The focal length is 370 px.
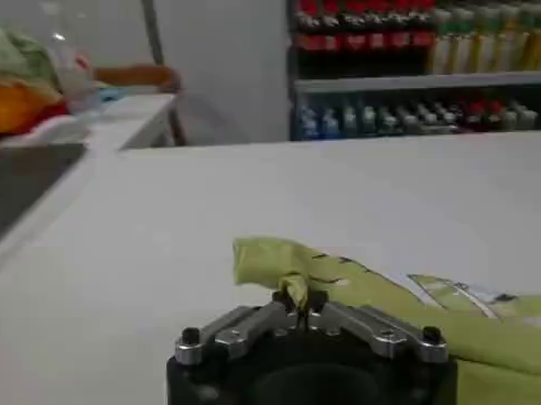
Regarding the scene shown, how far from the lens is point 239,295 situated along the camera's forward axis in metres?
0.318

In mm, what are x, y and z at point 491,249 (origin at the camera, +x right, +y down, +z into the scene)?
(216, 46, 348)

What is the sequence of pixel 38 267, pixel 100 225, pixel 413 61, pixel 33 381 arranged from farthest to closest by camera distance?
pixel 413 61 → pixel 100 225 → pixel 38 267 → pixel 33 381

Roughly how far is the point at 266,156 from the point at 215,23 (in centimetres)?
137.1

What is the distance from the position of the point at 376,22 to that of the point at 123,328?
1.203 metres

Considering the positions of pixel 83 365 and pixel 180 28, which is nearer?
pixel 83 365

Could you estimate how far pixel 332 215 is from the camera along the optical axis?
0.418m

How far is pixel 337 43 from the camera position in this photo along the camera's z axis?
120.0 cm

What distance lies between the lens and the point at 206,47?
174.5cm

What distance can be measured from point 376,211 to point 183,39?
1622 mm

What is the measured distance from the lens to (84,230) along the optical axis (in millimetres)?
424

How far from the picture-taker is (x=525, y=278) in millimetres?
311

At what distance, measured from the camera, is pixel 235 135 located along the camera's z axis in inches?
77.23

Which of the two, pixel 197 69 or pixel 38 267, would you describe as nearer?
pixel 38 267

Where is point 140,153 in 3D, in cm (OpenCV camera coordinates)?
(-21.9, -8.2, 61.7)

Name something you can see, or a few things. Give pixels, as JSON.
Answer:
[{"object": "shirt", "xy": [387, 308]}]

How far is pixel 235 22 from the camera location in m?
1.676
